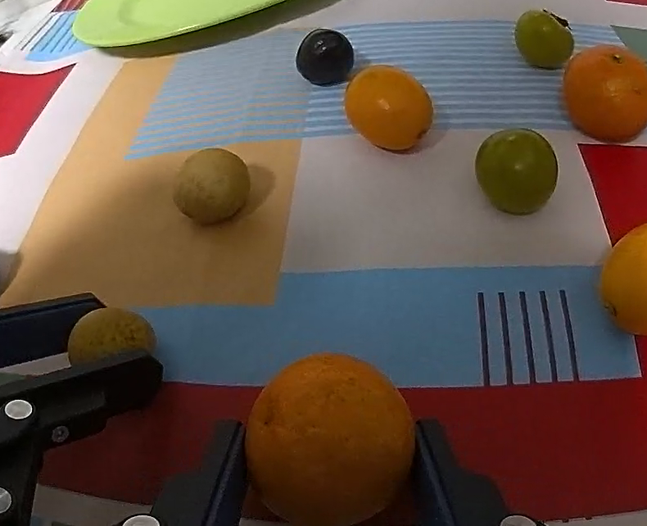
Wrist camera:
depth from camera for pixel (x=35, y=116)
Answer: 27.0 centimetres.
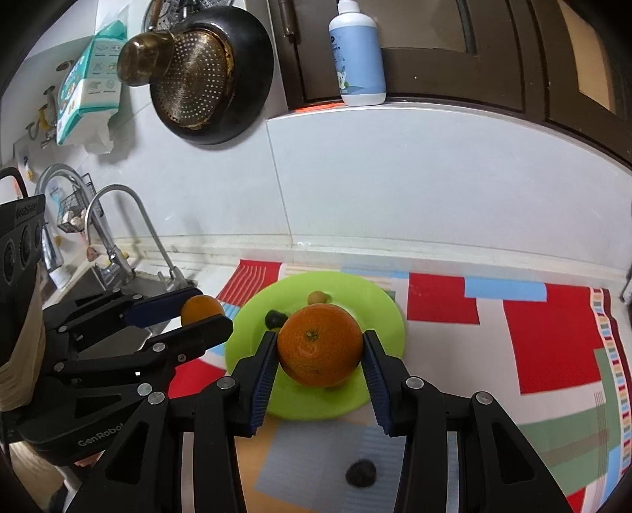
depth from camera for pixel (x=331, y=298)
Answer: 33.4 centimetres.
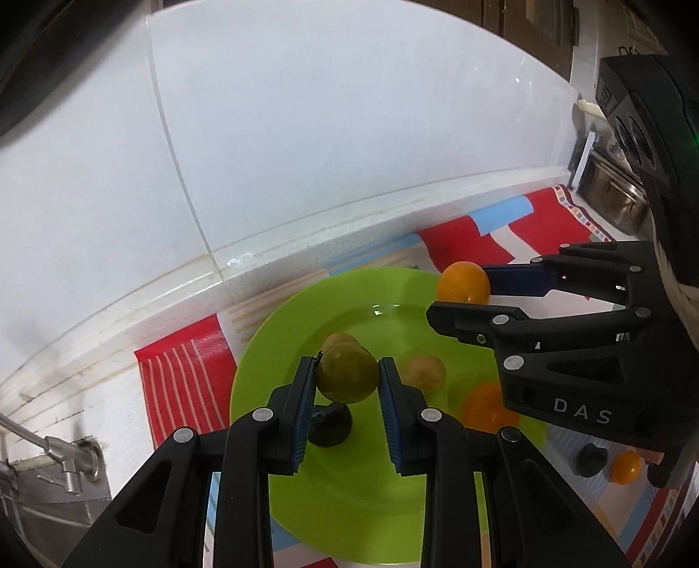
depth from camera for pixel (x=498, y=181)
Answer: 29.7 centimetres.
